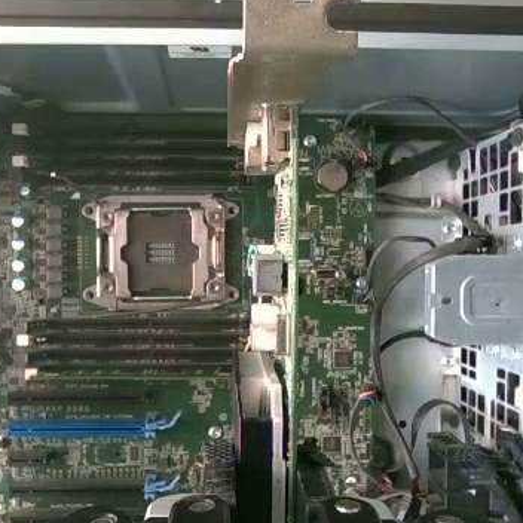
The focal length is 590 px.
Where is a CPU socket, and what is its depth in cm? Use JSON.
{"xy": [161, 242], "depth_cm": 38.6}
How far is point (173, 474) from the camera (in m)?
0.39
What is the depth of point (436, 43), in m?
0.24
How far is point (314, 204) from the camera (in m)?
0.39
